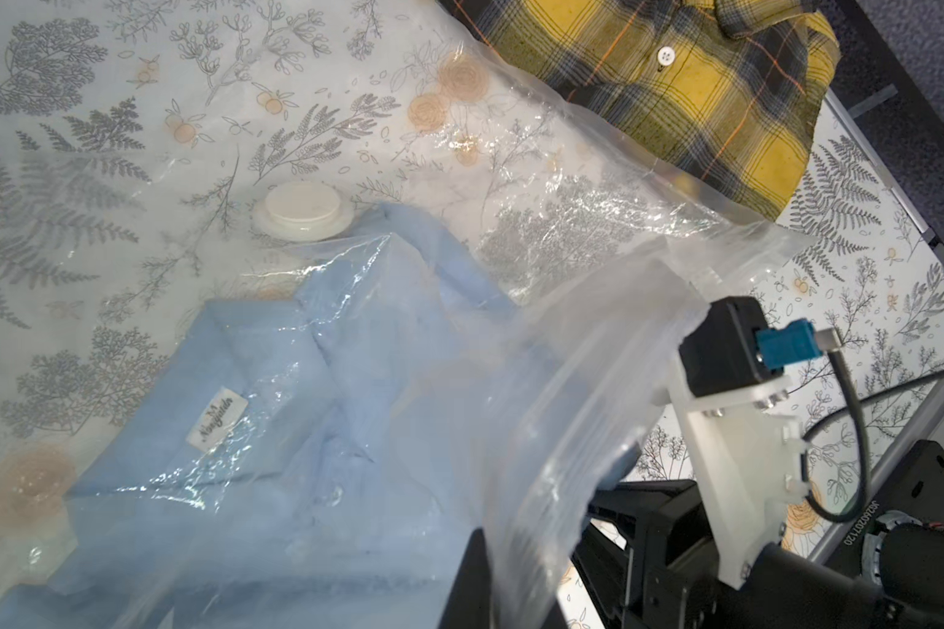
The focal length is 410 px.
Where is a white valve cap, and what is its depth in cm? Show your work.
Pixel: (302, 208)
Opposite edges: (253, 211), (354, 211)
Span in the image = 354 - 253 = 101 px
Actual span ≈ 6.3 cm
Depth = focal length × actual span / span in the image = 410 × 6.3 / 101 = 25.6 cm
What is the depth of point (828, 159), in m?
0.372
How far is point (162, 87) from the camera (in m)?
0.267
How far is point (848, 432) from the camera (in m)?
0.336
